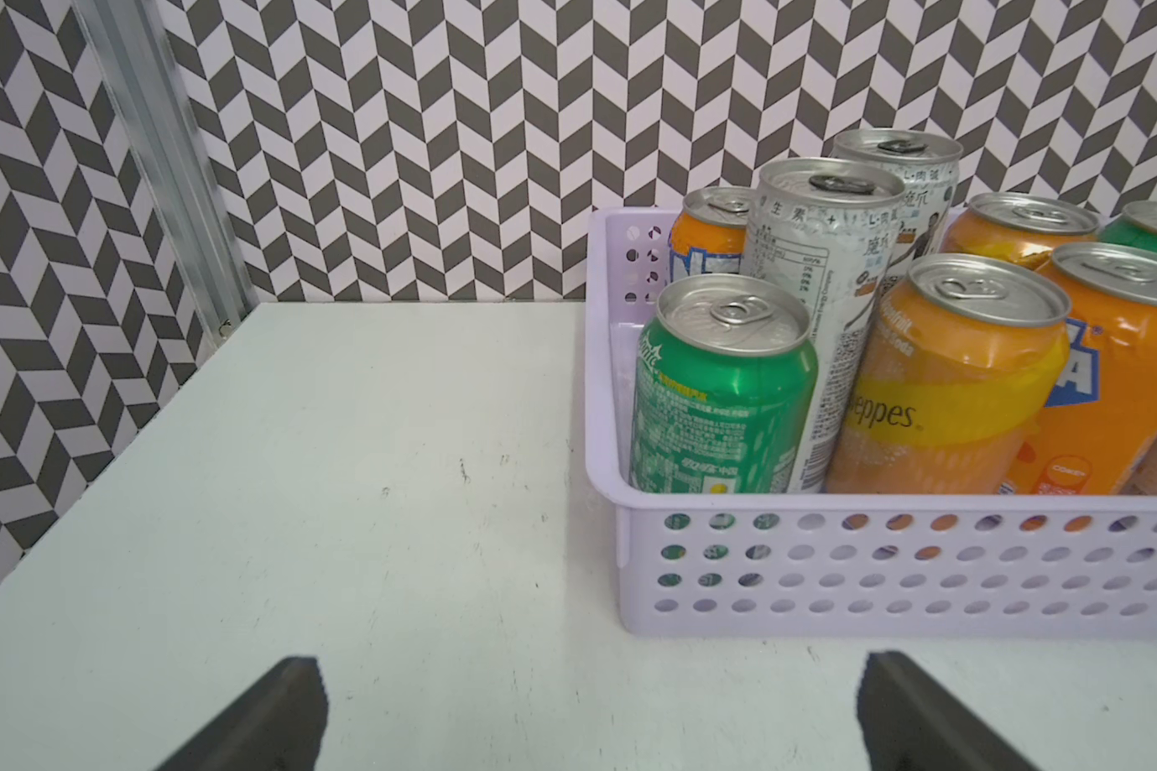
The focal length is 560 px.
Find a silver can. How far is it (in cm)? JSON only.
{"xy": [826, 219], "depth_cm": 22.4}
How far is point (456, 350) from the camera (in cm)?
40.2
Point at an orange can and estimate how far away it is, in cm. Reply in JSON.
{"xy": [1145, 320], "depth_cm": 20.9}
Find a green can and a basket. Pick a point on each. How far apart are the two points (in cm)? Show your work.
Green can: at (726, 351), depth ~ 19.8 cm
Basket: at (753, 565), depth ~ 21.1 cm
Gap in the image plane ~ 7.5 cm
Depth gap = 21.1 - 19.8 = 1.3 cm
Distance = sqrt(gap in the image plane**2 + depth gap**2) = sqrt(7.5**2 + 1.3**2) = 7.6 cm
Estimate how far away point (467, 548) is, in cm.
27.1
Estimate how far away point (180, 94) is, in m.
0.39
